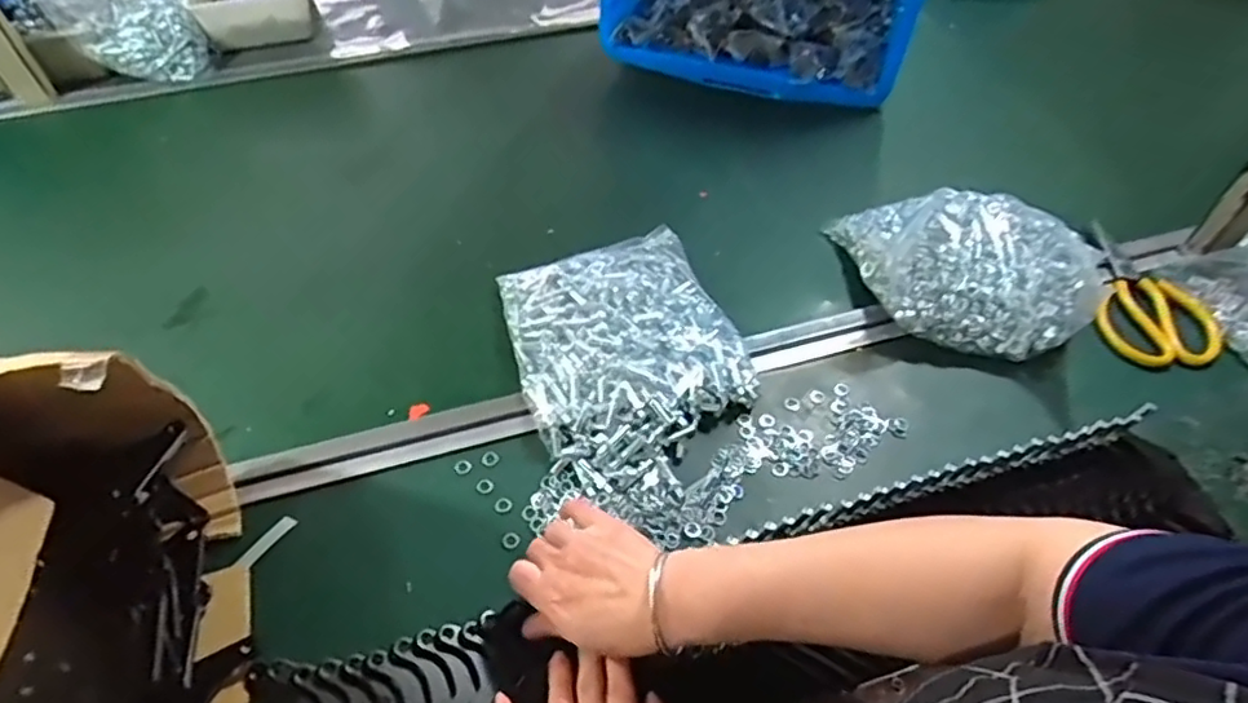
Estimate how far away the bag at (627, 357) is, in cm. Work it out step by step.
Edges: (575, 255), (643, 474)
Physical size ≈ 20.9 cm
Apparent size = √((643 − 575)² + (474 − 255)²) = 229 px
Focal length ≈ 730 px
Distance from the camera = focal length × physical size ÷ apparent size = 730 × 20.9 ÷ 229 = 66.6 cm
